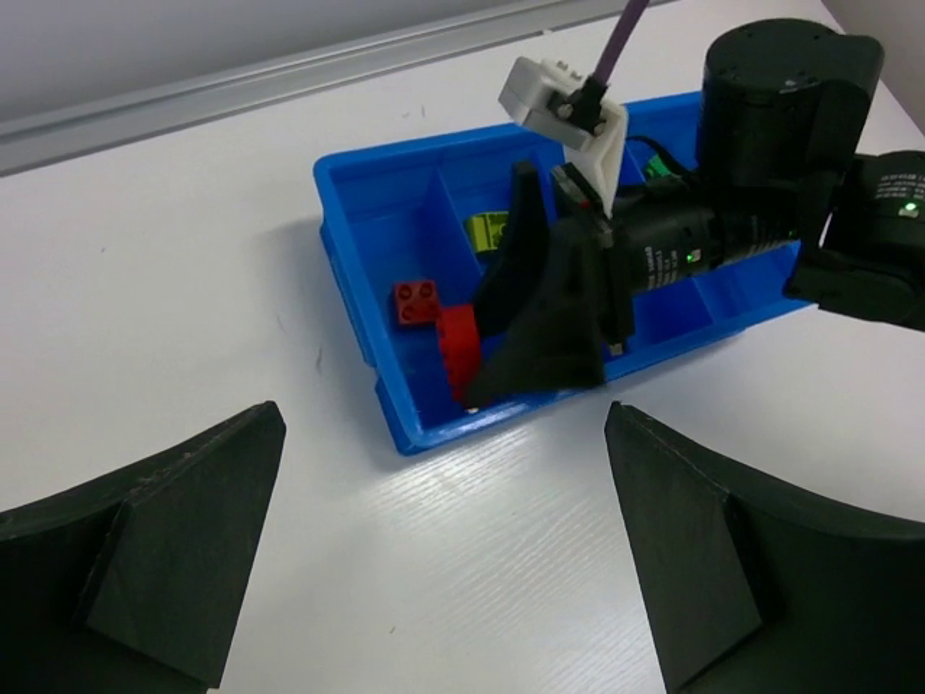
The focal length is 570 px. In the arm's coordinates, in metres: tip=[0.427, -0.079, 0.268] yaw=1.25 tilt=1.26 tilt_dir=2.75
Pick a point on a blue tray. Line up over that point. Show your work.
Blue tray: pixel (399, 201)
Where the gripper would land: (377, 513)
Error right in the image ≈ 0.005 m
Error up in the image ≈ 0.227 m
Image right, in the arm's axes = (cos(yaw), sin(yaw)) = (cos(1.25), sin(1.25)) = (0.315, 0.949)
Image up, in the arm's axes = (-sin(yaw), cos(yaw)) = (-0.949, 0.315)
Move = error right * image right + error up * image up = 0.005 * (0.315, 0.949) + 0.227 * (-0.949, 0.315) = (-0.214, 0.076) m
Target = tip + move = (0.427, -0.079) + (-0.214, 0.076) = (0.213, -0.003) m
Distance to move = sqrt((-0.214)^2 + 0.076^2) = 0.227 m
Lined up already (within 0.02 m)? 0.227 >= 0.02, so no
